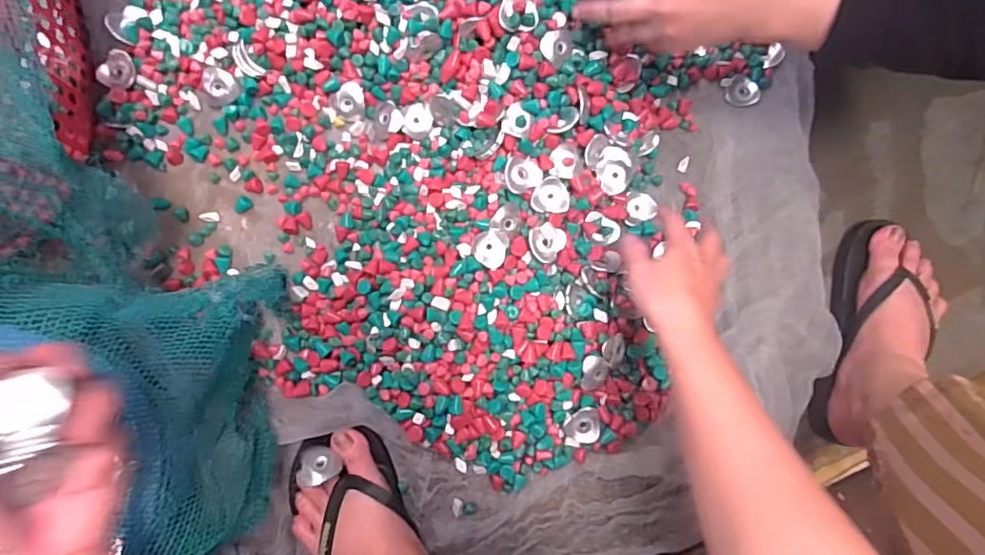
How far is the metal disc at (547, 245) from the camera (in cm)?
52.6
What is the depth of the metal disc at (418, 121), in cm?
54.8
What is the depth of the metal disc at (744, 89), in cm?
59.1
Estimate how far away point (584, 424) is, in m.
0.533
